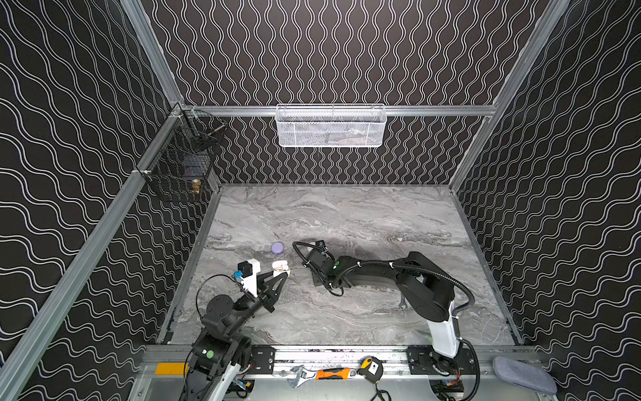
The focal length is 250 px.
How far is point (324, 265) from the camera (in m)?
0.731
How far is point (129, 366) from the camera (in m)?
0.719
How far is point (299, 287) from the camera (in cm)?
91.2
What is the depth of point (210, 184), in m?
1.229
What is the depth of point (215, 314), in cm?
54.0
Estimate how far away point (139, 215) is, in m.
0.744
